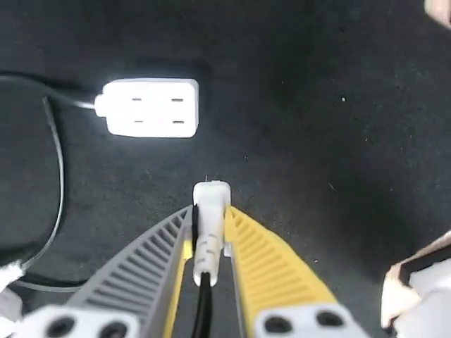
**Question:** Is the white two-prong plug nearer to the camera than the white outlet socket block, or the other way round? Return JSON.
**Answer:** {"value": "white two-prong plug"}

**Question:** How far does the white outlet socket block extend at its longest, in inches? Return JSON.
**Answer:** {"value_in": 2.3}

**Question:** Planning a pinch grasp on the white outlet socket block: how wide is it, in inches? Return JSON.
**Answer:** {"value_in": 1.2}

